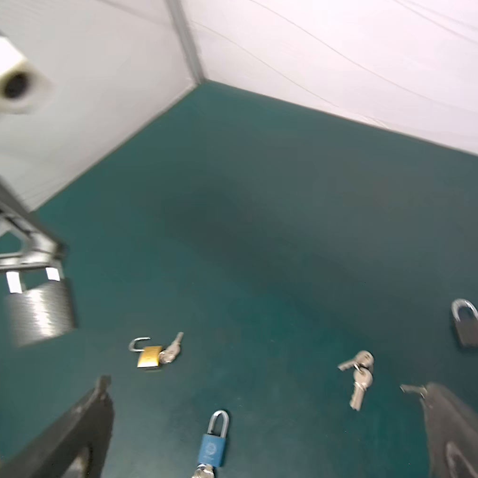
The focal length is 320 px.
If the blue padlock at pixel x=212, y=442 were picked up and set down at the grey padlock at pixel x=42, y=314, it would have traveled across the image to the left.
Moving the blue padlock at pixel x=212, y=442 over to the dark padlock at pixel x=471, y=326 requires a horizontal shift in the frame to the right.
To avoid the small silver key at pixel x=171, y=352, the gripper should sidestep right.
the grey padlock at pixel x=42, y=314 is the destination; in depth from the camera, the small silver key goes closer
